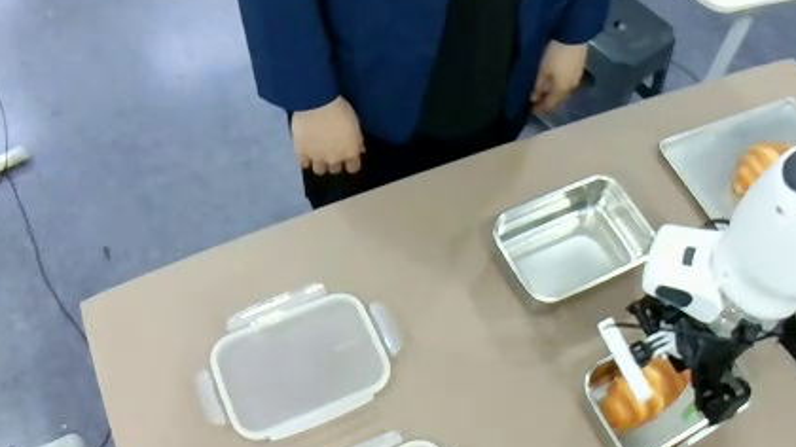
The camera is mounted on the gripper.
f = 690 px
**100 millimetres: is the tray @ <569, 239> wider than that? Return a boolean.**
True

